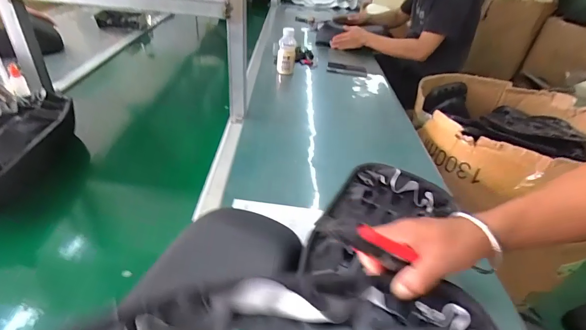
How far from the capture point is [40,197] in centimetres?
72.0

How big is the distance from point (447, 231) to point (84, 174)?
2.970 feet

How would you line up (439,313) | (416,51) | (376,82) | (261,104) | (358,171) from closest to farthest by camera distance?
1. (439,313)
2. (358,171)
3. (261,104)
4. (376,82)
5. (416,51)

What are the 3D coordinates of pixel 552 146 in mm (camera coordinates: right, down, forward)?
(843, -59, 1103)

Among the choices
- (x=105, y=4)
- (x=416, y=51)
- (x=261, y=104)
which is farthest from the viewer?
(x=416, y=51)

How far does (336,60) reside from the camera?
1471 millimetres

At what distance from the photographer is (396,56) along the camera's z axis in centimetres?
155.7

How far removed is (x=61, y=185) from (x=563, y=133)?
1574 mm

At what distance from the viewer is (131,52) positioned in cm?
174.0

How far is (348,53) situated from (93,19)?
1.175 metres

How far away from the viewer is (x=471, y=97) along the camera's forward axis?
1.414 metres

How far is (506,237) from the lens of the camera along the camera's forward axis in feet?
1.071

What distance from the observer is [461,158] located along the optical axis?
0.960 meters

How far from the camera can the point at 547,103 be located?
52.35 inches

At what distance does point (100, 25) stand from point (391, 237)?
174.1cm

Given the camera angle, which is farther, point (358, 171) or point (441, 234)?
point (358, 171)

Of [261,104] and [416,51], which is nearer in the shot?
[261,104]

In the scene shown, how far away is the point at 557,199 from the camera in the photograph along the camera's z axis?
1.085ft

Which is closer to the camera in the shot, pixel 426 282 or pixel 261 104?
pixel 426 282

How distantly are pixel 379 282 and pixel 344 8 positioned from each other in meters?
2.628

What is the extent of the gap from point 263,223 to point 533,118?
124.5 cm

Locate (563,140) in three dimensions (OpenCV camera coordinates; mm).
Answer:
(918, -84, 1155)

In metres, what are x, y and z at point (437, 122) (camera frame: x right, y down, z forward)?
(0.439, -0.127, 1.028)
